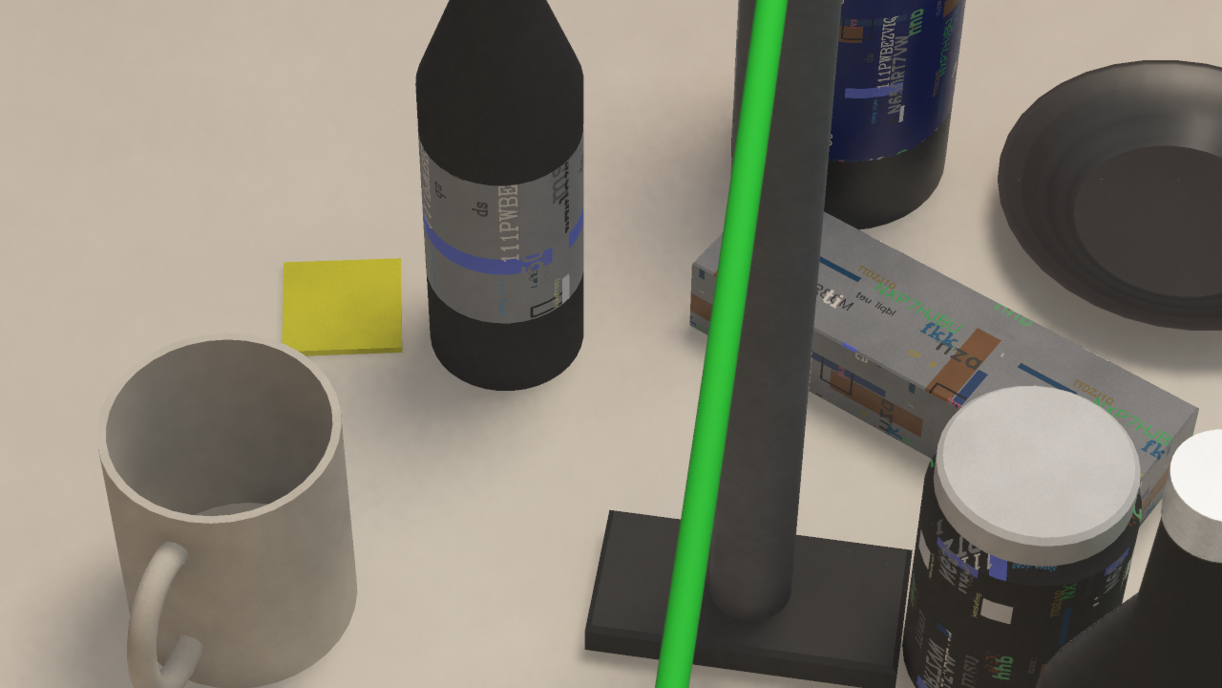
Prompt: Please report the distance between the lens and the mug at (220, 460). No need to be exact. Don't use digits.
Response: one hundred fourteen centimetres

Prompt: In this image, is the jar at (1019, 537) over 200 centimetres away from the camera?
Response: no

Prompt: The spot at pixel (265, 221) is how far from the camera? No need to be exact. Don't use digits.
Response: one hundred twenty-six centimetres

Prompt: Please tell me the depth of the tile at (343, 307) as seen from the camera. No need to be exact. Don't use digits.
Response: one hundred twenty-three centimetres

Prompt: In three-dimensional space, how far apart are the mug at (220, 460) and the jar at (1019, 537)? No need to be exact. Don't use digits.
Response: thirty centimetres

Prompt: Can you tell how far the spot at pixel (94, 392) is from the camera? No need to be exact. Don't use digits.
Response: one hundred twenty centimetres

